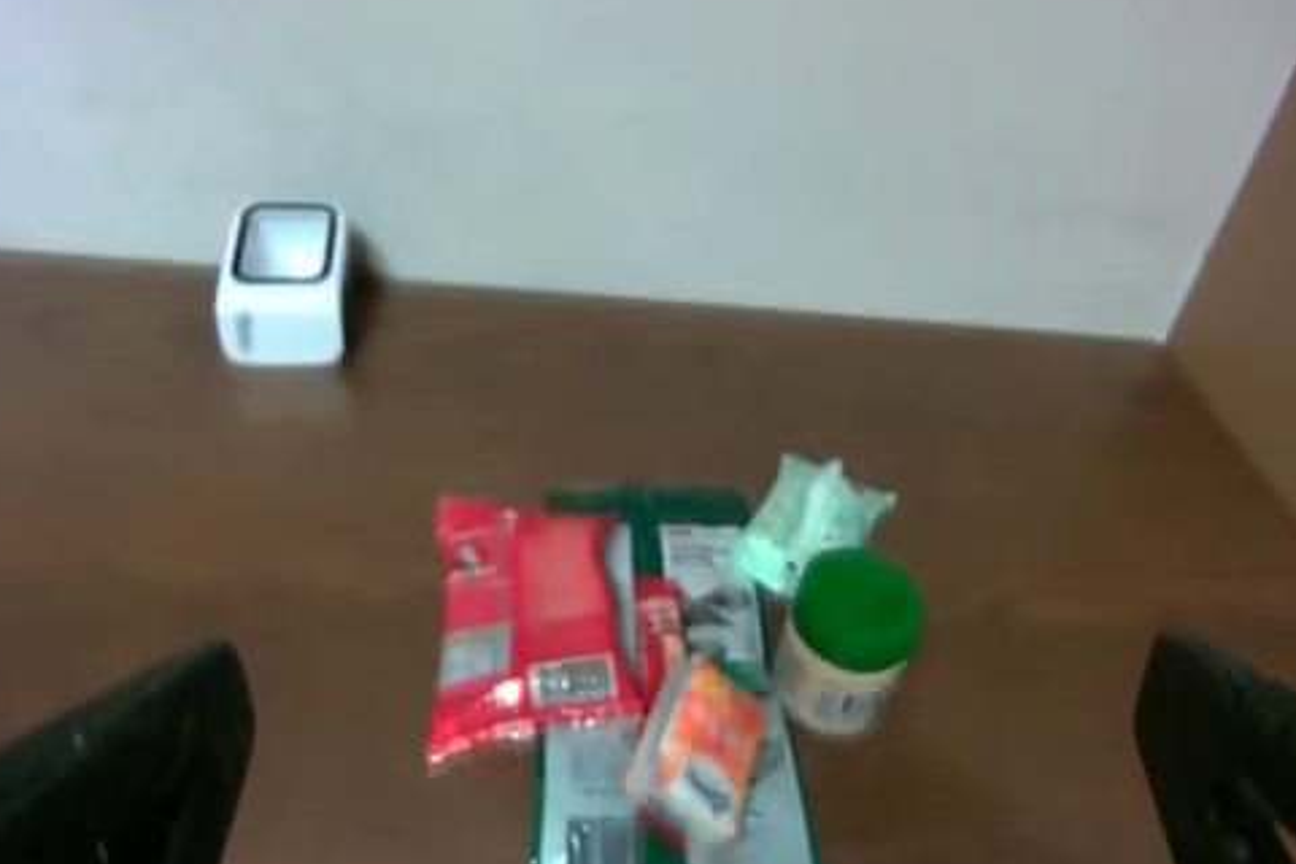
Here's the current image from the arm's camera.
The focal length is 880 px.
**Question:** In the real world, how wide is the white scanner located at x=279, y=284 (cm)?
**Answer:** about 9 cm

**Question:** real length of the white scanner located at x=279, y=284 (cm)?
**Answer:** about 13 cm

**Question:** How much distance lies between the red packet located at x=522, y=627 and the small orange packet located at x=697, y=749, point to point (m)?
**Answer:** about 0.12 m

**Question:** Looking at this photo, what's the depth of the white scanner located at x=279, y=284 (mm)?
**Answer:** about 658 mm

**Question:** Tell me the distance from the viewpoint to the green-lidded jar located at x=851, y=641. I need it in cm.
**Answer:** about 45 cm

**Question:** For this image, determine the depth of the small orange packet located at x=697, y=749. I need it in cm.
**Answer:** about 42 cm

